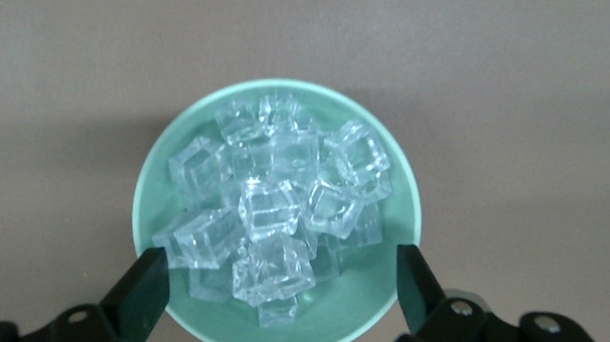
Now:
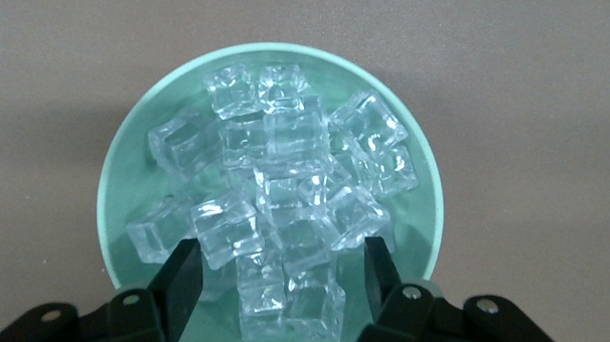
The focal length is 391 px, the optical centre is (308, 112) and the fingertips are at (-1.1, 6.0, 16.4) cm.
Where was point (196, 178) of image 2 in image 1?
[212, 195]
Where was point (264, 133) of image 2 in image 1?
[266, 155]
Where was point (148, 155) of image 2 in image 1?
[171, 177]
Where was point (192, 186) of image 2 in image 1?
[208, 202]
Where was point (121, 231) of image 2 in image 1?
[152, 239]
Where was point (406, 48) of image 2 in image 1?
[386, 67]
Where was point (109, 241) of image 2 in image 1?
[142, 247]
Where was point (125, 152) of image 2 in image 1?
[154, 173]
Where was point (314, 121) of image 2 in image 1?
[308, 143]
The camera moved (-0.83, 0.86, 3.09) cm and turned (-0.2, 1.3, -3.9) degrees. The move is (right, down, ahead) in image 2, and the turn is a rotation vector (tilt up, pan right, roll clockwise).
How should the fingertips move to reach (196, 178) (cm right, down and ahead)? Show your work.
In image 1: (212, 195)
Lens distortion: small
Corrected for the turn = (212, 195) rotated by (0.2, -1.3, 3.9) degrees = (197, 187)
Parallax in y = 187 − 178 = 9 px, too small to triangulate
Estimated depth ≈ 16.9 cm
Right of the camera = (x − centre x) × depth ÷ focal length = (196 − 308) × 16.9 ÷ 391 = -4.8 cm
Down from the camera = (y − centre y) × depth ÷ focal length = (178 − 112) × 16.9 ÷ 391 = 2.9 cm
Offset = (right, down, depth) − fingertips = (-4.8, 2.9, 16.9) − (-1.1, 6.0, 16.4) = (-3.7, -3.1, 0.5) cm
Between the fingers? no
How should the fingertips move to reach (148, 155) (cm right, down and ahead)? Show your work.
In image 1: (171, 177)
Lens distortion: small
Corrected for the turn = (171, 177) rotated by (0.2, -1.3, 3.9) degrees = (157, 166)
Parallax in y = 166 − 155 = 11 px
Pixels from centre = 166 − 112 = 54 px
Depth = (focal length × move down − pixels from centre × move ahead) ÷ parallax = (391 × 0.86 − 54 × 3.09) ÷ 11 = (336.26 − 166.86) ÷ 11 = 169.4 ÷ 11 = 15.4 cm
Right of the camera = (x − centre x) × depth ÷ focal length = (148 − 308) × 15.4 ÷ 391 = -6.3 cm
Down from the camera = (y − centre y) × depth ÷ focal length = (155 − 112) × 15.4 ÷ 391 = 1.7 cm
Offset = (right, down, depth) − fingertips = (-6.3, 1.7, 15.4) − (-1.1, 6.0, 16.4) = (-5.2, -4.3, -1.0) cm
Between the fingers? no
